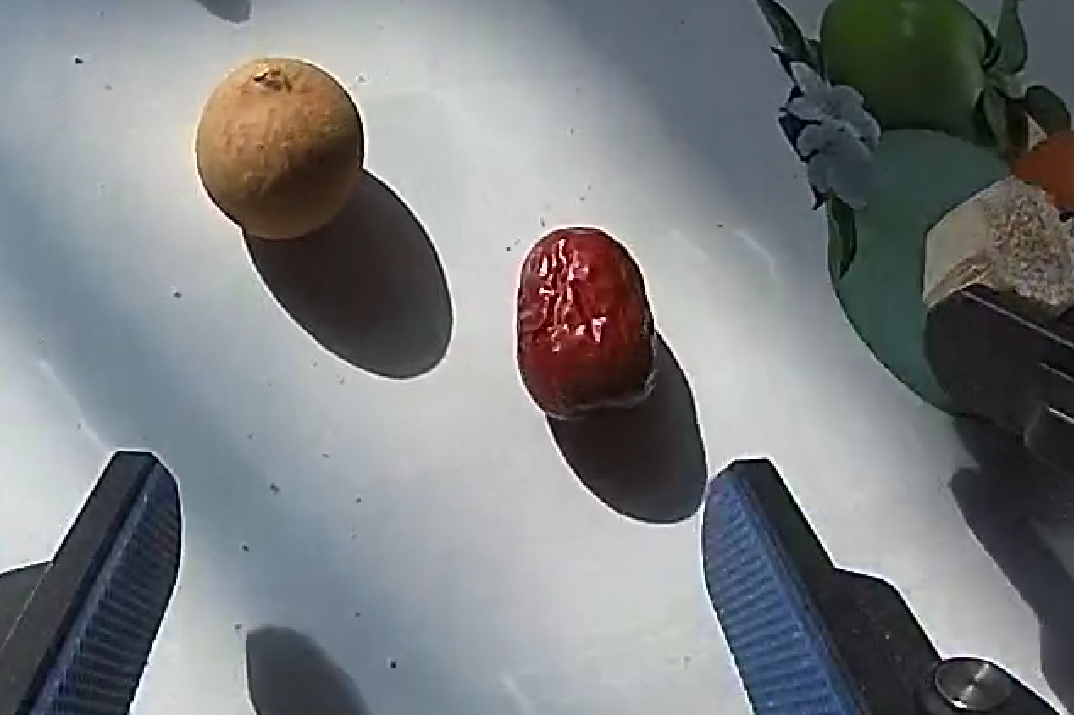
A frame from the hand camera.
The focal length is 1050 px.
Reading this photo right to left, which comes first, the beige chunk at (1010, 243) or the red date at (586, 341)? the beige chunk
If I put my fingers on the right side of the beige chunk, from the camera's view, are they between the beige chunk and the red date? no
